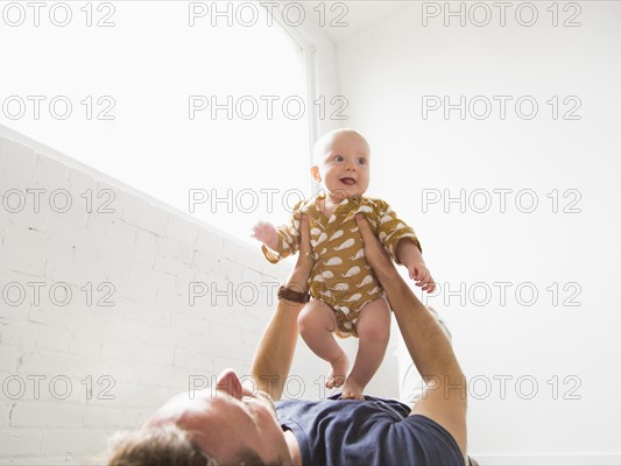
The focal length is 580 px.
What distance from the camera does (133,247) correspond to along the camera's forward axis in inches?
90.8

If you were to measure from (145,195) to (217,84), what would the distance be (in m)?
1.04

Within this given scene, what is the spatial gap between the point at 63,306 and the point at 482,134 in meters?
2.91

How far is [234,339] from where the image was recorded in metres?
2.86

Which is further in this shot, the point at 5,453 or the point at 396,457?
the point at 5,453

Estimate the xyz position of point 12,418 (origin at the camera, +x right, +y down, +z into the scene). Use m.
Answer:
(-0.88, 0.55, 1.71)

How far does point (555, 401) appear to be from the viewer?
10.8 feet

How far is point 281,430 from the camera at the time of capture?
3.99 ft

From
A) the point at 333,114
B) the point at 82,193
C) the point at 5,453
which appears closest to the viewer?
the point at 5,453

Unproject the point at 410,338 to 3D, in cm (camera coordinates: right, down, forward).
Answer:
(26, 28, 153)

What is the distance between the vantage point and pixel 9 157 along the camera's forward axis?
6.11 ft

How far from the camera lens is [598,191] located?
3.43m

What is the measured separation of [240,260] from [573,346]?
75.9 inches

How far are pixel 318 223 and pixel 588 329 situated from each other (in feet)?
7.43

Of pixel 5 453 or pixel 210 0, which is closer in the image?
pixel 5 453

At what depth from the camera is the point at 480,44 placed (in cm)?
404

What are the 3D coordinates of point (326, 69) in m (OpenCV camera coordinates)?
(0.13, -1.30, 4.62)

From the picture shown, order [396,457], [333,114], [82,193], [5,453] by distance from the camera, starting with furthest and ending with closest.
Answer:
[333,114], [82,193], [5,453], [396,457]

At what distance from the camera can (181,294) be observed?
2.53 m

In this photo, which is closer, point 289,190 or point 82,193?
point 82,193

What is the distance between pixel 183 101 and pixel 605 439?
284cm

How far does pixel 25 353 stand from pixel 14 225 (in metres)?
0.40

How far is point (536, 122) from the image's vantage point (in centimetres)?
372
